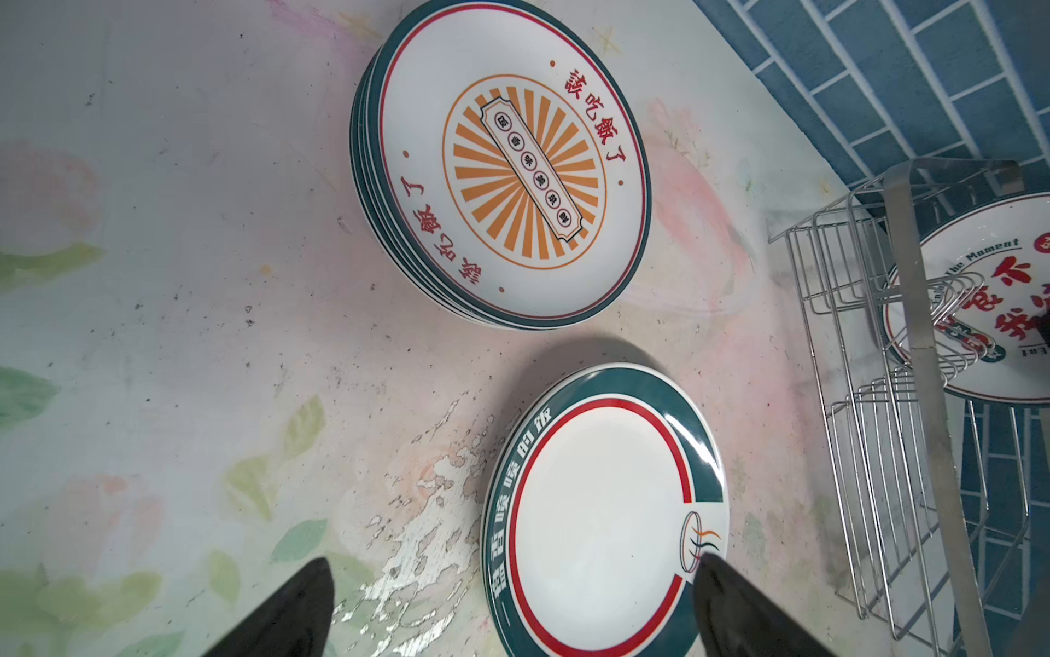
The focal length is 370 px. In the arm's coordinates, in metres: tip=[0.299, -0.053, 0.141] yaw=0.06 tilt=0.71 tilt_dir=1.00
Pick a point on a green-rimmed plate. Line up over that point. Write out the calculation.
Green-rimmed plate: at (601, 512)
Going straight down, the gripper lands at: (402, 474)
Error right in the picture ~ 0.143 m
Error up in the picture ~ -0.039 m
Picture right, in the arm's axes = (cos(yaw), sin(yaw)) = (cos(0.06), sin(0.06)) = (0.998, 0.060)
Picture up, in the arm's axes = (-sin(yaw), cos(yaw)) = (-0.060, 0.998)
Move = error right * picture right + error up * picture up = 0.143 * (0.998, 0.060) + (-0.039) * (-0.060, 0.998) = (0.145, -0.030) m
New position = tip + move = (0.299, -0.053) + (0.145, -0.030) = (0.444, -0.083) m
Length of the move = sqrt(0.145**2 + (-0.030)**2) = 0.148 m
Lined up before the move (within 0.02 m)? 0.148 >= 0.02, so no
